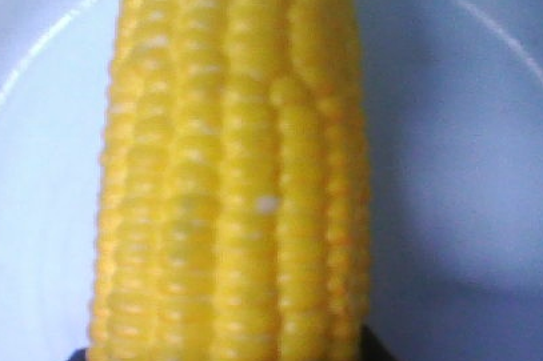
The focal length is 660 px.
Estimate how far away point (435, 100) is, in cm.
13.6
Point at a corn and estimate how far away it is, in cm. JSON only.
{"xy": [230, 303], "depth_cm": 8.9}
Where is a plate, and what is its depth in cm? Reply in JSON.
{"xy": [506, 56], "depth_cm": 13.0}
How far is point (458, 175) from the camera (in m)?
0.134
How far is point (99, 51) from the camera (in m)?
0.164
